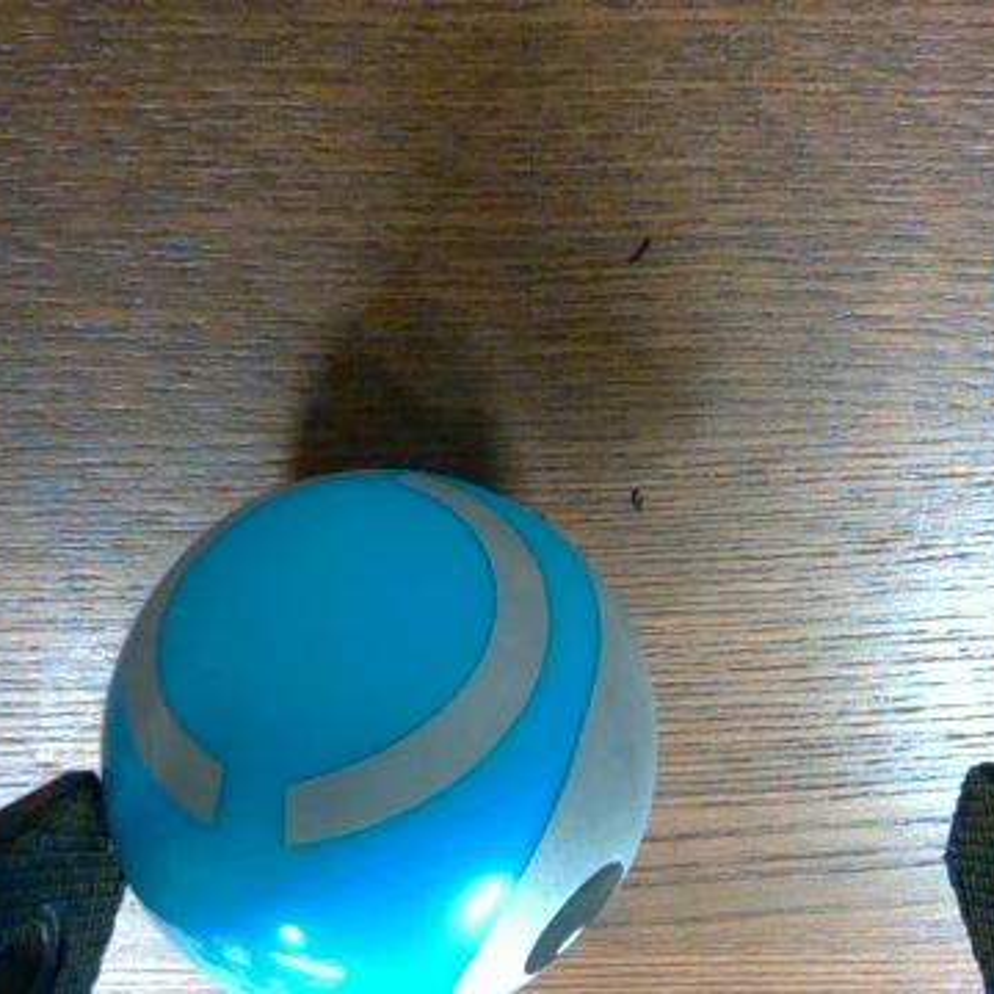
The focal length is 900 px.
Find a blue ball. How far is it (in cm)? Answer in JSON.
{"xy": [379, 733], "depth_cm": 7.7}
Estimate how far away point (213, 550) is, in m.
0.091
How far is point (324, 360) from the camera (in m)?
0.118
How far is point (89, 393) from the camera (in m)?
0.119
